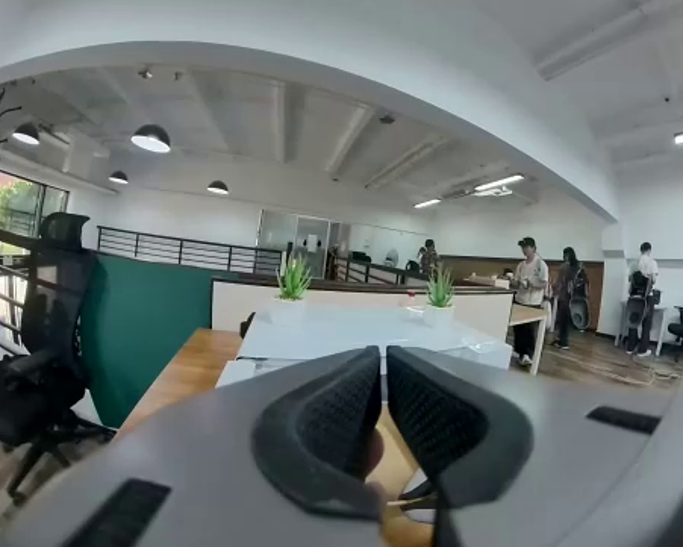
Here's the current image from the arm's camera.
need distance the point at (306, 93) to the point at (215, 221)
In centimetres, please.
approx. 333.5 centimetres

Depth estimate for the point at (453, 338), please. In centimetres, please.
approx. 38.9 centimetres

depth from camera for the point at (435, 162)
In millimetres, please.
approx. 3581 millimetres

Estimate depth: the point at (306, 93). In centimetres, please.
approx. 252.9 centimetres

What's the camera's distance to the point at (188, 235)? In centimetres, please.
approx. 460.4 centimetres

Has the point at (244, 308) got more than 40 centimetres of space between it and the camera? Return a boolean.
true

